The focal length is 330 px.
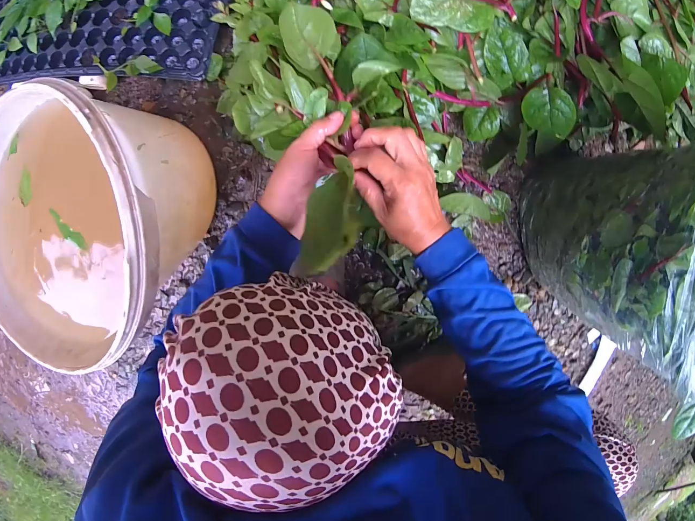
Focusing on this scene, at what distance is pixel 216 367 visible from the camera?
0.12 metres

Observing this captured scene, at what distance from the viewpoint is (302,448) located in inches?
4.48

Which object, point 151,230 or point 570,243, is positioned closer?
point 151,230

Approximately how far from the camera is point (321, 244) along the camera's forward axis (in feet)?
0.95

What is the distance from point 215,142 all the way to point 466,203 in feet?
1.29

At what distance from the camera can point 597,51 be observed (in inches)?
11.07

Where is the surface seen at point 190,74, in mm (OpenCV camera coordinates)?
(-229, -263, 381)

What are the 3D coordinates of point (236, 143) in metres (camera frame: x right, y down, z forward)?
(-0.176, -0.182, 0.477)

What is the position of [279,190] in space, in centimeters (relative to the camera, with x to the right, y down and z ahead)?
(-6.7, -6.8, 31.6)

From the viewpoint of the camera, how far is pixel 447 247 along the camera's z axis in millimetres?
316

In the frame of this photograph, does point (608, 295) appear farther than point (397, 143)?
Yes

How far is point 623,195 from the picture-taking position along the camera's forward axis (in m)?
0.28

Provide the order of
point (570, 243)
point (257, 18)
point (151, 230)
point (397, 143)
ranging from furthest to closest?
point (570, 243) > point (257, 18) > point (397, 143) > point (151, 230)

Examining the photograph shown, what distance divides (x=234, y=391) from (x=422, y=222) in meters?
0.24

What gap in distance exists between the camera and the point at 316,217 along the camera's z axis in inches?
12.02

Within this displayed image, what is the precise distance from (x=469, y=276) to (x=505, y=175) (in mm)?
339

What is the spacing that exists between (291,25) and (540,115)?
1.128ft

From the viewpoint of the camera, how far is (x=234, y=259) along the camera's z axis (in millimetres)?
316

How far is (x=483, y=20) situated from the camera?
0.33 m

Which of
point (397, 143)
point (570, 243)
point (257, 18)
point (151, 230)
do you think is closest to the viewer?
point (151, 230)

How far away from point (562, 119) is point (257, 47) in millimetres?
408

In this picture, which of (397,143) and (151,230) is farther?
(397,143)

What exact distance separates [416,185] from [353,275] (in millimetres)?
298
